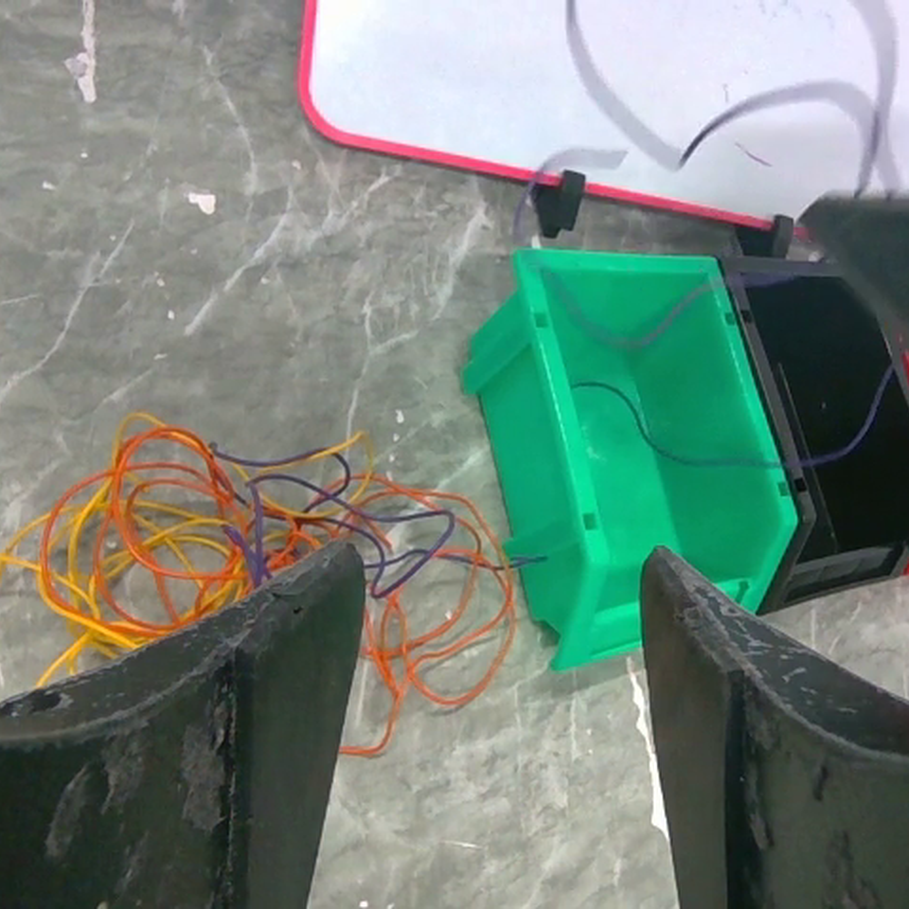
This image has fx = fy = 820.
Prompt: Would you say the green bin located at (605, 322) is less than 6 inches from the gripper's fingertips?
Response: no

Prompt: Please estimate how far the black bin located at (822, 351) lies ahead of the gripper tips along its pointing axis. Give it in inches. No need to be exact. Tell me briefly.
Response: That'd be 11 inches.

Prompt: Compared with the jaws, is the black bin located at (822, 351) on the left or the right? Tell me briefly.
Response: Hmm, right.

